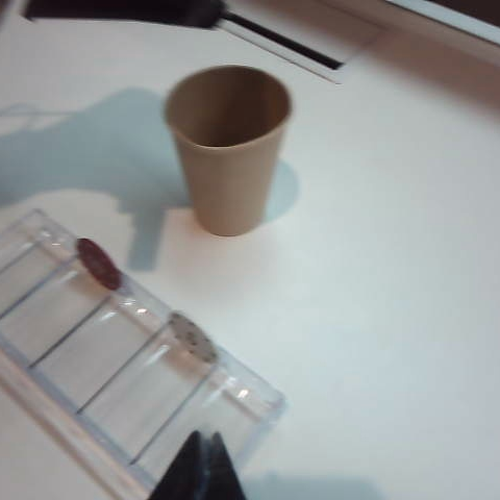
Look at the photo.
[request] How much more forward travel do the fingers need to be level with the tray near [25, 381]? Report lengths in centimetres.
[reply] 12.9
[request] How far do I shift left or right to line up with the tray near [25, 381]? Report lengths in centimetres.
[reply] left 12.3
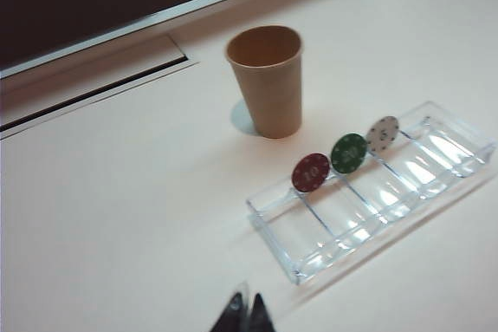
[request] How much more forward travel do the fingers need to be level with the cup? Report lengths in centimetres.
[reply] 26.7
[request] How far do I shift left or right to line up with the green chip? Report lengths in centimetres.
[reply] right 6.3
